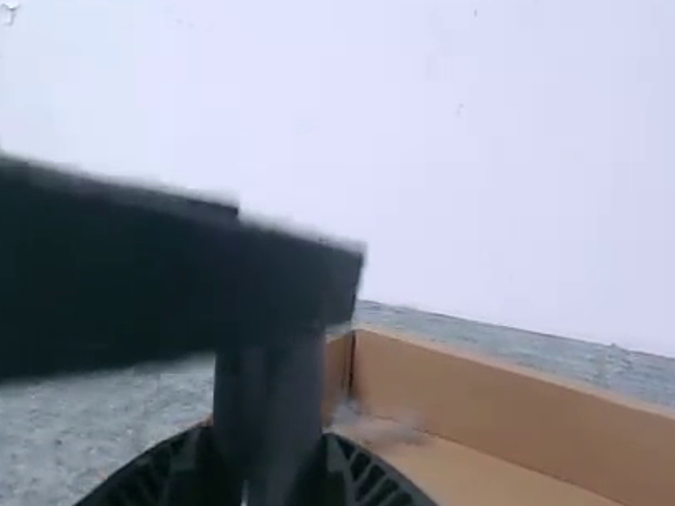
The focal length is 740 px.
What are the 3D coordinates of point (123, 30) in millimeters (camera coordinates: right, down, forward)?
(-160, -166, 564)

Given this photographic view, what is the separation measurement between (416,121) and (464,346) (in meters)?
0.145

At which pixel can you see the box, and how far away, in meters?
(560, 410), 0.299 meters

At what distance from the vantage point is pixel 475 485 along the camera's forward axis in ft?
0.988

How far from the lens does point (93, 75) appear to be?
23.11 inches

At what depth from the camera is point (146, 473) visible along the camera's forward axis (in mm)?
103

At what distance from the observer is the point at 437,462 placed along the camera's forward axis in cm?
31.6

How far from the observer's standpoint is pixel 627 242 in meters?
0.440

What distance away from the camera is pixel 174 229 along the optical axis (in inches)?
3.43

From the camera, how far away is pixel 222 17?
52.5cm

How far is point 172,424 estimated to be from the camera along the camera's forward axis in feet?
1.149

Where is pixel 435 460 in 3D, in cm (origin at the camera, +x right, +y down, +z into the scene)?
(4.2, 8.9, 31.7)

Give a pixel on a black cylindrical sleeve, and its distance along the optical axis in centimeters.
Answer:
(270,394), 11.4 centimeters

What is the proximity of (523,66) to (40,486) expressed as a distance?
0.339 metres

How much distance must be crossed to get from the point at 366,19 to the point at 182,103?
158 mm

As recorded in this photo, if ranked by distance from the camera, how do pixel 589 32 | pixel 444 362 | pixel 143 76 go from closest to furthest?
pixel 444 362 < pixel 589 32 < pixel 143 76

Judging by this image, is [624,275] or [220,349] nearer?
[220,349]

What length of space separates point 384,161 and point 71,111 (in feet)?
0.905

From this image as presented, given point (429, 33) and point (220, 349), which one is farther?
point (429, 33)
